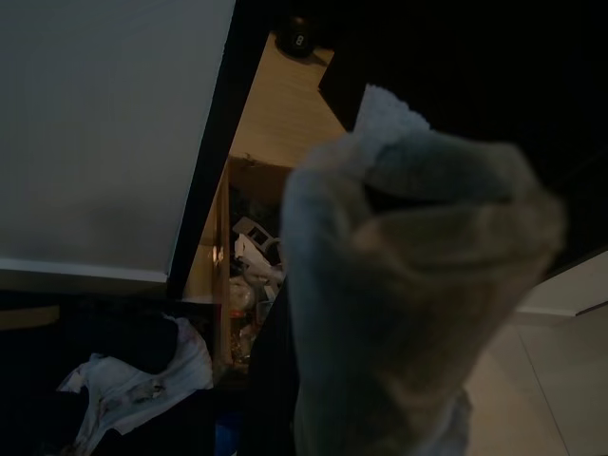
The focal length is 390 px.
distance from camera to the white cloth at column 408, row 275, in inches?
3.9 in

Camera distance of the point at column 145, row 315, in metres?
0.696 m

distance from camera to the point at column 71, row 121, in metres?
0.378 m

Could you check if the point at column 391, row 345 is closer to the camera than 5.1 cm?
no

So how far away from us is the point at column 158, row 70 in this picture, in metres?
0.336 m

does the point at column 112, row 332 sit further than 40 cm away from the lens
yes

